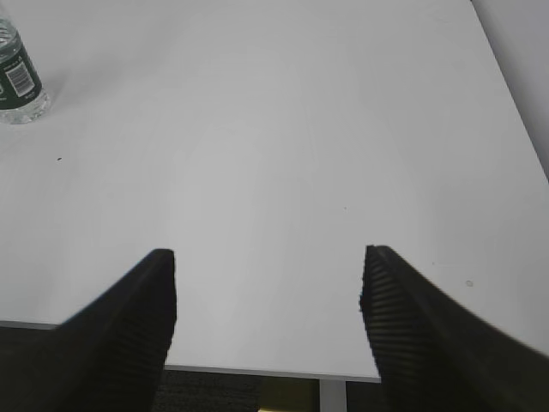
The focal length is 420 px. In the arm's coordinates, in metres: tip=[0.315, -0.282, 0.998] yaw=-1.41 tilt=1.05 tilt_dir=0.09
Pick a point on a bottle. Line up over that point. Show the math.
Bottle: pixel (23, 96)
Spot straight below the gripper: (232, 409)
Error right in the picture ≈ -0.221 m
Error up in the picture ≈ 0.281 m
Picture right, in the arm's axes = (cos(yaw), sin(yaw)) = (cos(-1.41), sin(-1.41)) = (0.160, -0.987)
Picture up, in the arm's axes = (-sin(yaw), cos(yaw)) = (0.987, 0.160)
Move = error right × picture right + error up × picture up = -0.221 × (0.160, -0.987) + 0.281 × (0.987, 0.160) = (0.242, 0.263) m
New position = tip + move = (0.315, -0.282) + (0.242, 0.263) = (0.557, -0.019) m
Distance to move = √(0.242² + 0.263²) = 0.357 m
Lined up before moving (within 0.02 m)? 0.357 ≥ 0.02, so no
